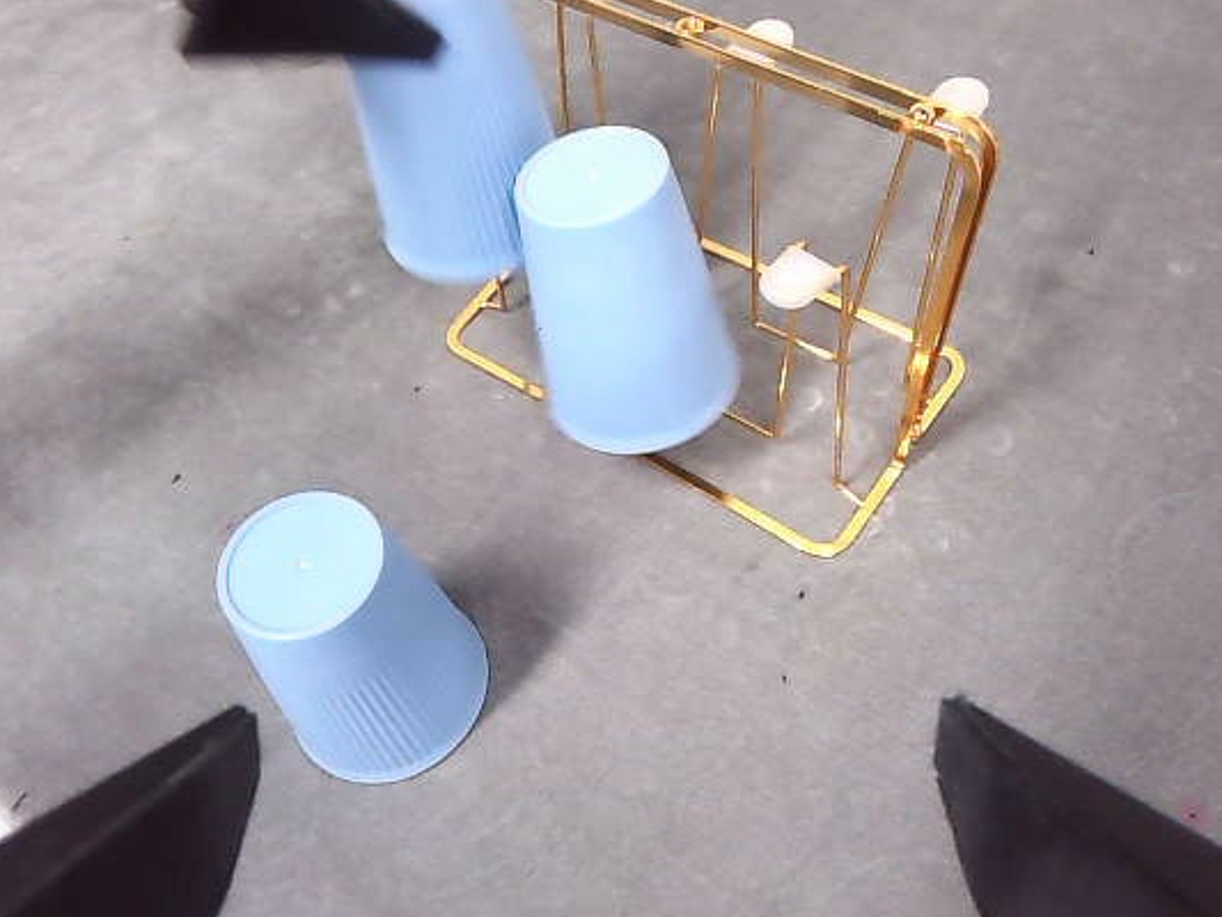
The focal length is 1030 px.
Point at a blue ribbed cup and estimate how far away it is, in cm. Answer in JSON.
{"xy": [370, 659], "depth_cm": 34.8}
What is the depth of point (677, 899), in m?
0.374
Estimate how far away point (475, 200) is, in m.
0.406
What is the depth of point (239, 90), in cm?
65.8
